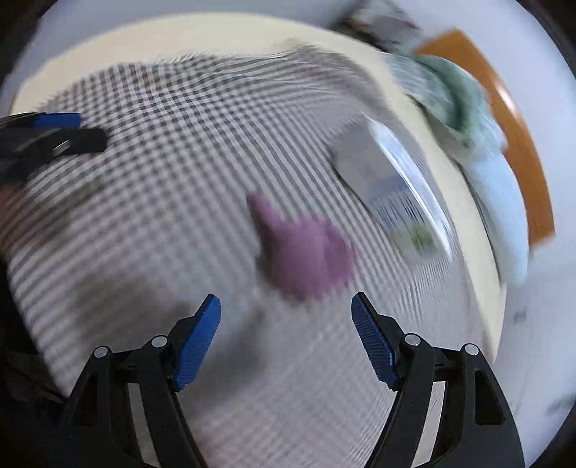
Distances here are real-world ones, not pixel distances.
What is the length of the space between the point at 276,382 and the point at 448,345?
420 millimetres

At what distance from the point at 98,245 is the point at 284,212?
16.8 cm

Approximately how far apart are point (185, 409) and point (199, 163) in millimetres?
209

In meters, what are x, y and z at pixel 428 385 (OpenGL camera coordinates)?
(0.043, -0.044, -0.045)

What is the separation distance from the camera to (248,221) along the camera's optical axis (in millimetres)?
189

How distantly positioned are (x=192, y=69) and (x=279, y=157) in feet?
0.550

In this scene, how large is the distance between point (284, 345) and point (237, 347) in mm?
42

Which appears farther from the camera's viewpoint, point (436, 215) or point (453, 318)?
point (453, 318)

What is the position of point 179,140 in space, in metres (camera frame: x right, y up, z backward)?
(-0.099, 0.092, -0.175)

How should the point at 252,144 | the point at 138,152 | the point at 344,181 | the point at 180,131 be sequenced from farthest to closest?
1. the point at 344,181
2. the point at 252,144
3. the point at 180,131
4. the point at 138,152

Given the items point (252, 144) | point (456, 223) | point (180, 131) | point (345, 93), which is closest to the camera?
point (180, 131)

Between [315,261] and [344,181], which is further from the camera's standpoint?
[344,181]

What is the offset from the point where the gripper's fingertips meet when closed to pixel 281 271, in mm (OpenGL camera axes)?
(-5, 11, -47)

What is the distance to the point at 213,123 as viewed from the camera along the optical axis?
196 mm

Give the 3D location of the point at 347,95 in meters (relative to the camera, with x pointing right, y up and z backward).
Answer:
(0.109, 0.253, -0.322)

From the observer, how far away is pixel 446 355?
0.062 metres

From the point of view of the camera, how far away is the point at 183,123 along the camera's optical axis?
0.180 meters

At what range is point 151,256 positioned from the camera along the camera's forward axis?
0.473ft

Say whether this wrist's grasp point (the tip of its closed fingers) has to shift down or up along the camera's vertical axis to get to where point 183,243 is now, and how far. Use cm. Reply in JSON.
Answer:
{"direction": "up", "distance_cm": 3.3}

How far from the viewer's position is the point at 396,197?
226 mm

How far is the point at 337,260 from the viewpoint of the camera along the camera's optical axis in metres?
0.177

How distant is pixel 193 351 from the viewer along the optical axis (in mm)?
74

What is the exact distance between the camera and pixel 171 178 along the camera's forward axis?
0.540ft

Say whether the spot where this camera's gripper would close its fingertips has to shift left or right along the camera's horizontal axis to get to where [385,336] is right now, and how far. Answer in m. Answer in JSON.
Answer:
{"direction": "right", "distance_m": 0.038}

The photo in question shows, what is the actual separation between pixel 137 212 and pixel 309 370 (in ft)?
0.664

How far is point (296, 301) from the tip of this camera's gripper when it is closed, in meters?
0.066

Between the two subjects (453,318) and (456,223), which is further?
(456,223)
